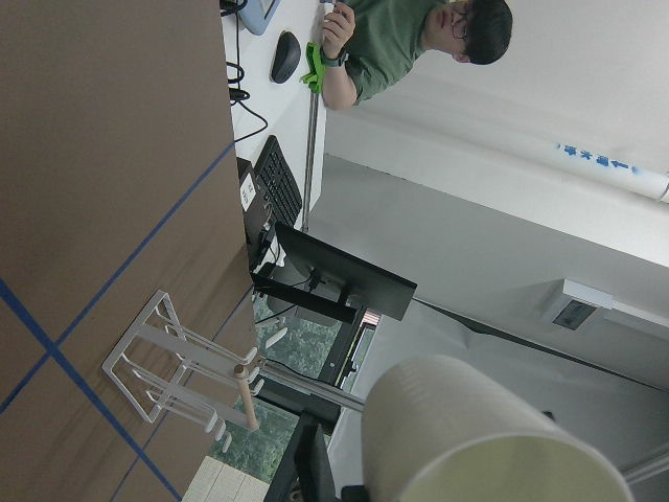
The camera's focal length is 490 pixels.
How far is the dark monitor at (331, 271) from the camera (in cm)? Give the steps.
True size: about 30.9 cm
Opposite edges: (285, 251), (407, 306)
Size in the image = sqrt((407 - 285)^2 + (306 - 251)^2) = 134 px
Distance = focal length * true size / size in the image = 490 * 30.9 / 134 = 113.0 cm
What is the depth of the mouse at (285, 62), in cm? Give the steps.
True size: about 10.4 cm
Opposite edges: (281, 82), (292, 32)
Size in the image = sqrt((292 - 281)^2 + (82 - 32)^2) = 51 px
Distance = focal length * true size / size in the image = 490 * 10.4 / 51 = 99.9 cm
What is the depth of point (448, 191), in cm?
231.3
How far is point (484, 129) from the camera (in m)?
2.422
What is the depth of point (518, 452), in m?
0.218
